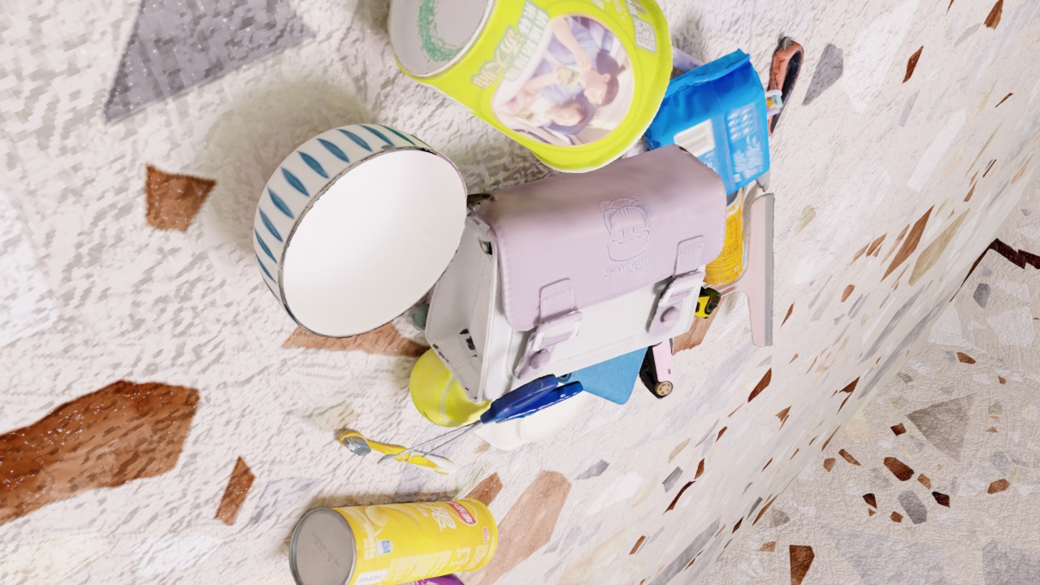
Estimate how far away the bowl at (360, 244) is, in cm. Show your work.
Edge pixels: (253, 224), (465, 224)
True span parallel to the image plane ~ 11.4 cm
Span in pixels = 465 - 253 = 212 px
Focal length ~ 750 px
Depth = focal length * true span / span in pixels = 750 * 11.4 / 212 = 40.3 cm
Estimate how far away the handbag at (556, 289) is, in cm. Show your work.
Edge pixels: (427, 317), (725, 215)
True span parallel to the image plane ~ 22.4 cm
Span in pixels = sqrt((725 - 427)**2 + (317 - 215)**2) = 315 px
Depth = focal length * true span / span in pixels = 750 * 22.4 / 315 = 53.3 cm
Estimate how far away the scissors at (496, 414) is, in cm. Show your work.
Edge pixels: (379, 462), (564, 384)
True span parallel to the image plane ~ 14.4 cm
Span in pixels = sqrt((564 - 379)**2 + (462 - 384)**2) = 201 px
Depth = focal length * true span / span in pixels = 750 * 14.4 / 201 = 53.7 cm
